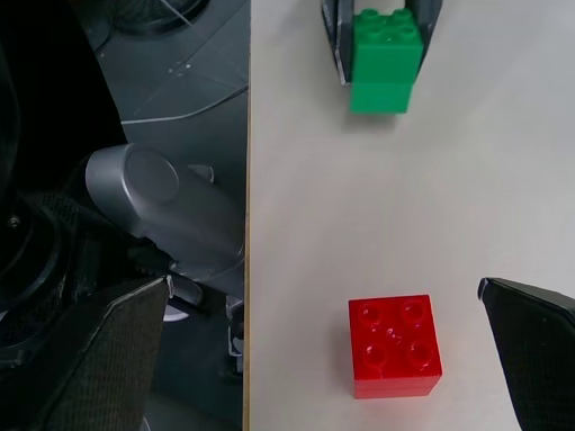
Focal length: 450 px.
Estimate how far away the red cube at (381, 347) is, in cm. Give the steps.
Real size ≈ 3.1 cm
Edges: (351, 350), (437, 344)
Size in pixels = √((437 − 351)² + (350 − 344)²) = 86 px
Distance from the camera = focal length × real size ÷ size in pixels = 450 × 3.1 ÷ 86 = 16.2 cm
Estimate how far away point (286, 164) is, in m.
0.253
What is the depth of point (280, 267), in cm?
22.1
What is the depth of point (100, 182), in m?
0.391
